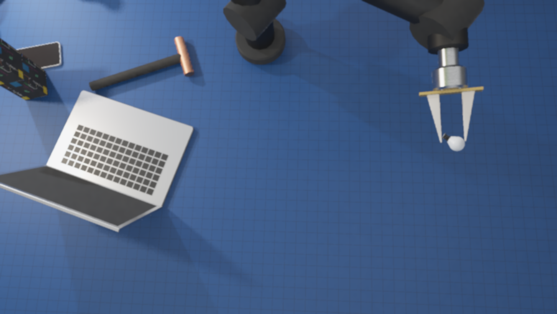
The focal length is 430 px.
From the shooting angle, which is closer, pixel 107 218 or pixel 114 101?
pixel 107 218

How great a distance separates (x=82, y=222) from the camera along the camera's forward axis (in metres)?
1.101

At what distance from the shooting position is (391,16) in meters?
1.189

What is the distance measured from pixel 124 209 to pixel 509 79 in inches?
40.25

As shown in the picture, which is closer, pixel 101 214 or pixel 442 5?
pixel 442 5

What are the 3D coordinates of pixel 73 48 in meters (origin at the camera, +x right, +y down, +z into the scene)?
(-0.579, -0.306, 1.216)

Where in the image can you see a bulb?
[454, 142]

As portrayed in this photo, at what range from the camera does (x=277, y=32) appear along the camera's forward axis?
1.157 m

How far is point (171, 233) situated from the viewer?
108.3cm

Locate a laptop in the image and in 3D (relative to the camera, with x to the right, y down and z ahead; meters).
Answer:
[107, 164], at (-0.445, 0.019, 1.120)

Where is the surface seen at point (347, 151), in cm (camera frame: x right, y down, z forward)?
(17.6, -1.4, 110.8)

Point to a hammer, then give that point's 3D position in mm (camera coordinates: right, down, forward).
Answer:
(150,67), at (-346, -241, 1164)

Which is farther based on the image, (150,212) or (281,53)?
(281,53)

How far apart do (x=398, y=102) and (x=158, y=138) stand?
63.6 centimetres

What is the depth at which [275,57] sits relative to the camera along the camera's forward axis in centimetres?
115.9

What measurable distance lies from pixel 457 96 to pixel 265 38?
520 mm

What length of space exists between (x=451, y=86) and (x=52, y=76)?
1.034m

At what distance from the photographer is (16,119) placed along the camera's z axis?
1175 millimetres

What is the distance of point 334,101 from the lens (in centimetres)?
114.1

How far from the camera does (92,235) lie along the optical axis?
109.2cm
